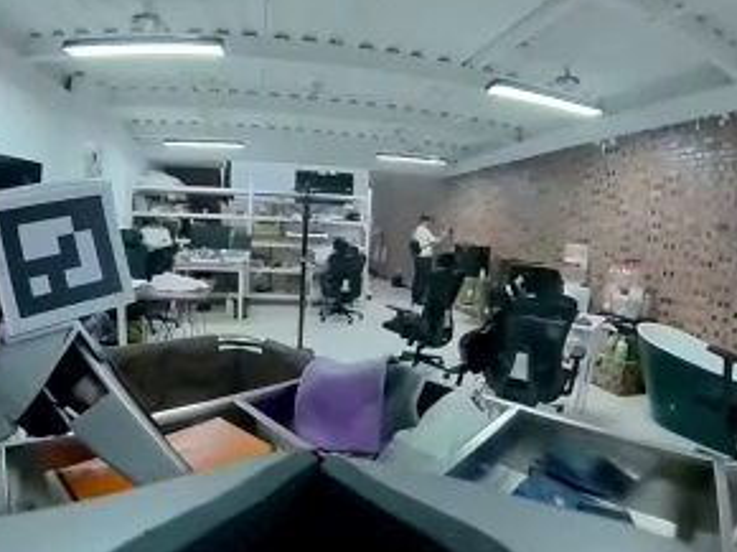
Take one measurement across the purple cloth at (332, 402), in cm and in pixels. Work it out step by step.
Actual size ~ 9.2 cm
Edge pixels: (297, 400), (383, 406)
Size in the image = sqrt((383 - 297)**2 + (406 - 400)**2) = 86 px
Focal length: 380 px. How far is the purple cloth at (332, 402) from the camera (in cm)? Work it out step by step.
Distance = focal length * actual size / size in the image = 380 * 9.2 / 86 = 40.7 cm
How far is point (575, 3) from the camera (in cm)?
197.1
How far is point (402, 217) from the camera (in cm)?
525.2
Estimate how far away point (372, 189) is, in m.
5.14
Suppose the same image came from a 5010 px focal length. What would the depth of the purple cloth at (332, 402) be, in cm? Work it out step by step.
Distance = focal length * actual size / size in the image = 5010 * 9.2 / 86 = 536.0 cm
